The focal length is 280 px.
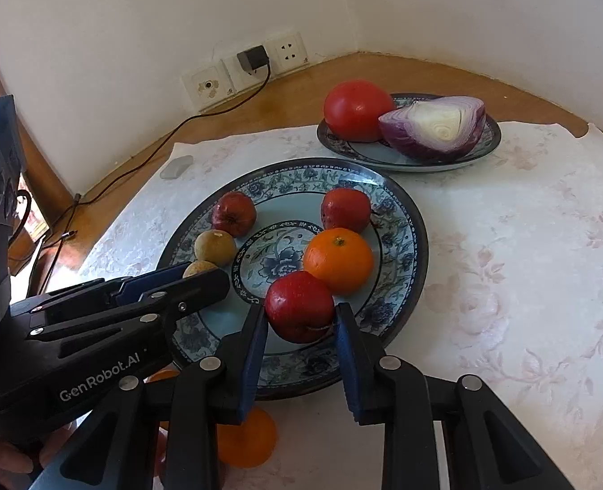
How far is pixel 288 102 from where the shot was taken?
15.32 inches

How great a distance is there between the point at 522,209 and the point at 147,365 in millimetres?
228

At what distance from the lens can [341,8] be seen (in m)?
0.46

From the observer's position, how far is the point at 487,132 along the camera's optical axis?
7.46 inches

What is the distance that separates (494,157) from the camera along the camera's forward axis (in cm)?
18.6

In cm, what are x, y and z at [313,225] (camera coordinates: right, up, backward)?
(0.8, 1.3, -18.4)

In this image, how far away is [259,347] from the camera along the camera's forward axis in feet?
0.32

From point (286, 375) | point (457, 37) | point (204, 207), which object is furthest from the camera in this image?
point (457, 37)

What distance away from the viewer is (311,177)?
20.9 centimetres

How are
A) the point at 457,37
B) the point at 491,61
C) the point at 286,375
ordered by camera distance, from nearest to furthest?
the point at 286,375
the point at 491,61
the point at 457,37

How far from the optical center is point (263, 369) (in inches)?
4.87

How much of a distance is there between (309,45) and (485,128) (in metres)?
0.48

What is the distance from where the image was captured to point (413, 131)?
0.16 m

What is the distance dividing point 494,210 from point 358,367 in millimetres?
150

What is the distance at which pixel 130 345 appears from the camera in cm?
7.2

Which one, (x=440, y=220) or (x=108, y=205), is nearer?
(x=440, y=220)

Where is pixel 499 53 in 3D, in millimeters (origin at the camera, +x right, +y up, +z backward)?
(312, 298, -266)

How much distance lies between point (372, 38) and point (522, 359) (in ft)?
2.16

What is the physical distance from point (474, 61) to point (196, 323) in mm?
533

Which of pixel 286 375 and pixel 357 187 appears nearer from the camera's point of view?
pixel 286 375

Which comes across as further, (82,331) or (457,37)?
(457,37)

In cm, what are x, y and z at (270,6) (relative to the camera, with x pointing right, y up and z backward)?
(-6.5, 49.2, -40.6)

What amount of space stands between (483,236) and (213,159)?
291 millimetres
